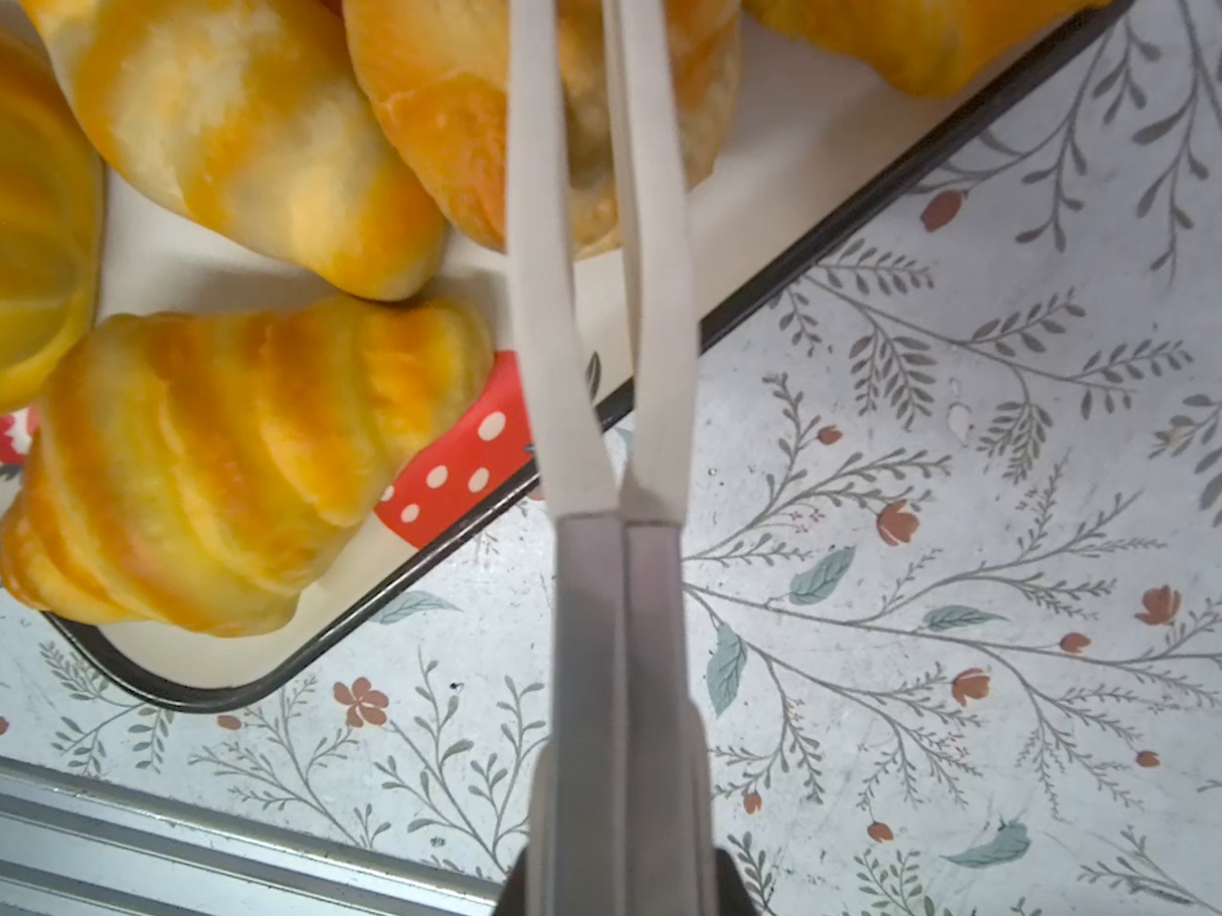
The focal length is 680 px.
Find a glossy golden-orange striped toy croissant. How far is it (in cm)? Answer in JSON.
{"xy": [228, 435], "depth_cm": 15.6}
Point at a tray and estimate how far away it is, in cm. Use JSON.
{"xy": [832, 138], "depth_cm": 16.8}
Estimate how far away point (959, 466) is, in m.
0.192
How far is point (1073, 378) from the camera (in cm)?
18.3
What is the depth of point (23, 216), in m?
0.165
